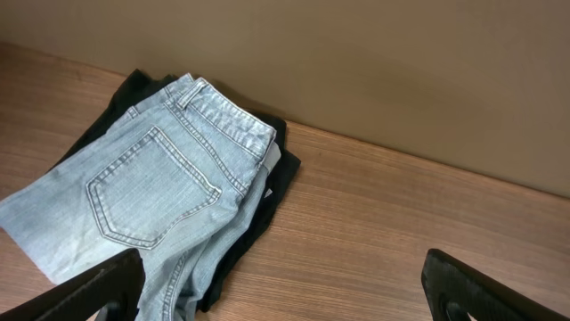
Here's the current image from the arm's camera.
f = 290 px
**Question:** Does the black garment at (271, 186) lie closer than 500 mm to the tips of the claw?
A) No B) Yes
**Answer:** B

**Question:** Is the fingertip distance to the pale denim shorts at (169, 178) shorter than 400 mm?
A) No B) Yes
**Answer:** B

